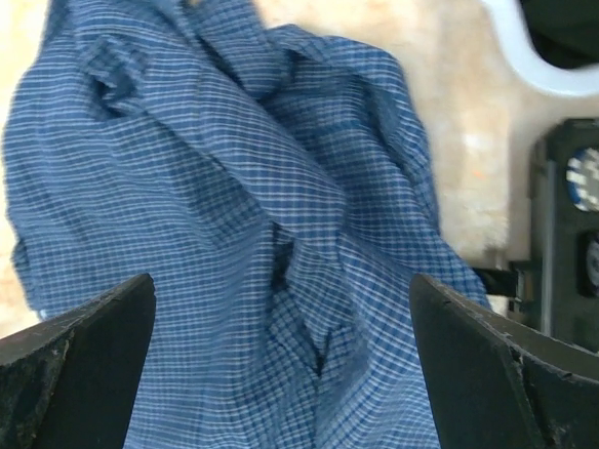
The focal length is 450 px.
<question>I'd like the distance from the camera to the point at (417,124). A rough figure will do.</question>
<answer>32cm</answer>
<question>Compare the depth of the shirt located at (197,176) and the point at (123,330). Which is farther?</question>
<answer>the shirt located at (197,176)</answer>
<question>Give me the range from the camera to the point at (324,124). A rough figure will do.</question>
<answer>34cm</answer>
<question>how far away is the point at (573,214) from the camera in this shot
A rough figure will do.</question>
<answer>27cm</answer>
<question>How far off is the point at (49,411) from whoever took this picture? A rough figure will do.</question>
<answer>8cm</answer>
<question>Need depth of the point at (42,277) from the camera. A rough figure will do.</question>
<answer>43cm</answer>
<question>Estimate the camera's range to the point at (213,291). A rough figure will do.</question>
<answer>39cm</answer>
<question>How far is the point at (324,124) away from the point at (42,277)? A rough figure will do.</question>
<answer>31cm</answer>
